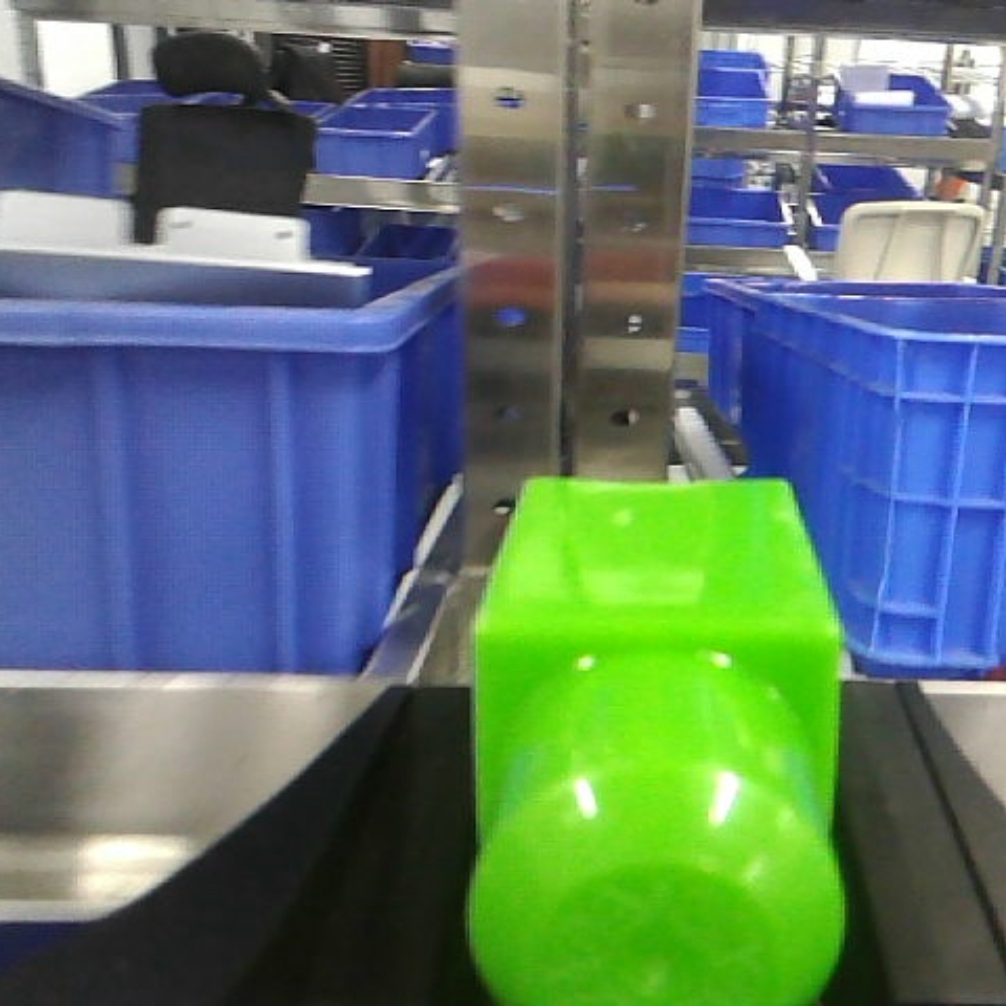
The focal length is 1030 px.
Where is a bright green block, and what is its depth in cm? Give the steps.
Pixel: (657, 627)
Opposite edges: (476, 741), (839, 741)
Size in the image = 839 - 476 = 363 px
Actual size ≈ 3.0 cm
Depth = focal length × actual size / size in the image = 1030 × 3.0 / 363 = 8.5 cm
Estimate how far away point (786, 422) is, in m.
0.678
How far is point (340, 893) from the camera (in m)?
0.080
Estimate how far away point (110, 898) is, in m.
0.387
